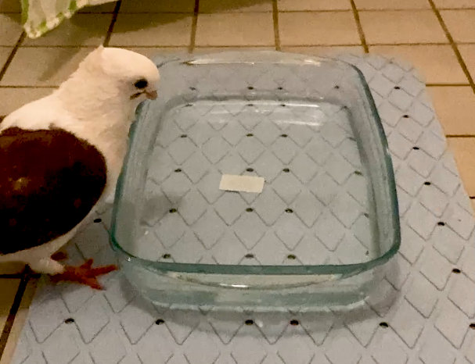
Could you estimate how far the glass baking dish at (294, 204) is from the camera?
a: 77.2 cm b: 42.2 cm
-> a
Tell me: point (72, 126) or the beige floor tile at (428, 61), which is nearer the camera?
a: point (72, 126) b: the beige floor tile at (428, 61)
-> a
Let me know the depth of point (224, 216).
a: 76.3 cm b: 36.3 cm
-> a
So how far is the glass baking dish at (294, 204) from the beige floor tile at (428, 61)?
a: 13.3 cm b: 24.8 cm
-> b
